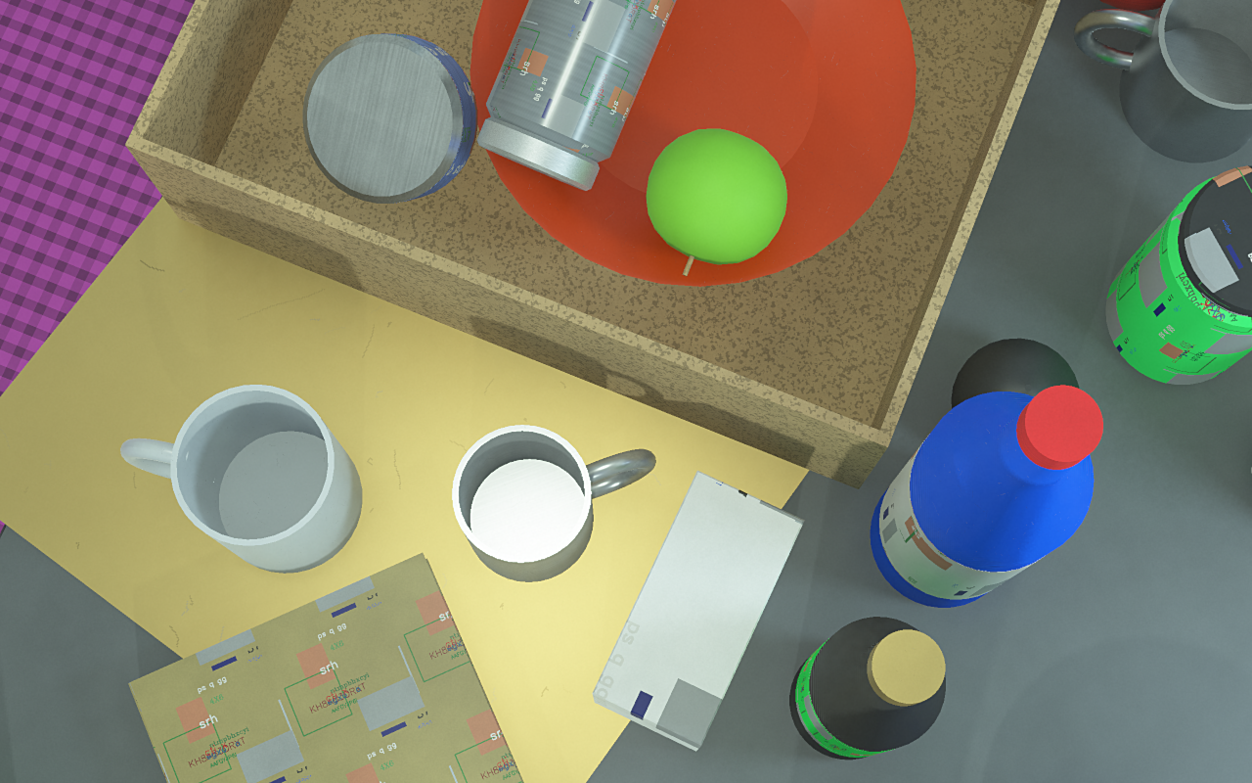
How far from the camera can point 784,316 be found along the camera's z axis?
3.512ft

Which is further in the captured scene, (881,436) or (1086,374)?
(1086,374)

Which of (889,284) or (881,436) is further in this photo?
(889,284)

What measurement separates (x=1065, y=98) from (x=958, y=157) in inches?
2.83

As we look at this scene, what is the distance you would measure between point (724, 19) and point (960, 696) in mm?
377

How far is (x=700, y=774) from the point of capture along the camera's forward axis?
1022 mm

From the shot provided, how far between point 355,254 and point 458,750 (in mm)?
256

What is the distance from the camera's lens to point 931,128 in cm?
109.4

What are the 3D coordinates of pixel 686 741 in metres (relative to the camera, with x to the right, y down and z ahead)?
(0.030, 0.173, 0.977)

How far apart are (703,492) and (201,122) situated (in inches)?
13.08

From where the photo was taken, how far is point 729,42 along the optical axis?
104.2 centimetres

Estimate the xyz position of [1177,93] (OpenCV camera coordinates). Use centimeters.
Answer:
(28.7, -15.5, 102.6)

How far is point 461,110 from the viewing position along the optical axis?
98.5cm

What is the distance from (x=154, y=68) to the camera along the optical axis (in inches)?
82.14

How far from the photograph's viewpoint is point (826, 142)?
1028 mm

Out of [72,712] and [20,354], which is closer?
[72,712]

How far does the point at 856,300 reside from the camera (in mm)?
1072

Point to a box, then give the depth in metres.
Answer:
[696, 611], 0.963 metres
